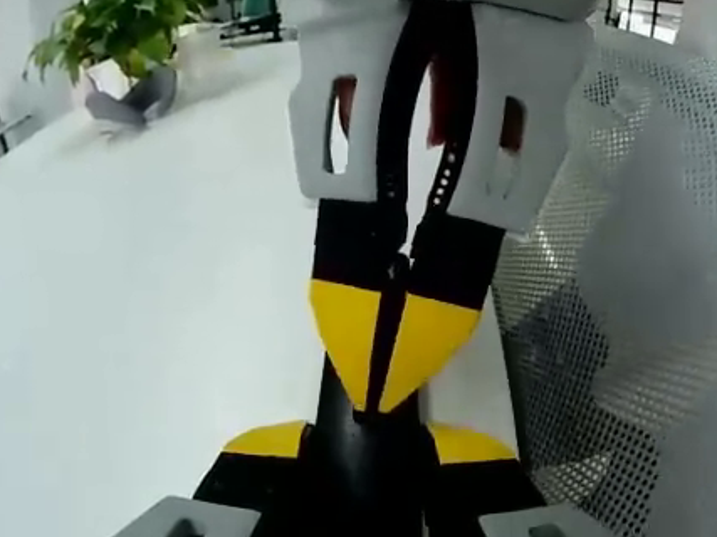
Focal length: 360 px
how far between the remote control at 363,487 and point 519,74
Answer in cm. Tell me briefly. Around 12.3 cm, point to point.
For point 173,271 and the remote control at 363,487, whose distance to the camera is larger? Tell me briefly. Point 173,271, I'd say.
How far away does point 519,74 sit from the point where this was shot? Answer in cm. Tell me briefly. Approximately 7.1 cm.
How far is point 334,413 from point 173,271? Answer in cm. Tell me briefly. roughly 14.6 cm
depth of point 145,148
Answer in cm. Tell me briefly. The camera is 37.3 cm from point 145,148.
Could you work out the distance between point 136,151 and point 370,131? Answer in cm. Tell me briefly. I'd say 41.9 cm.
Is point 136,151 further back in the scene than point 360,475? (Y/N) Y
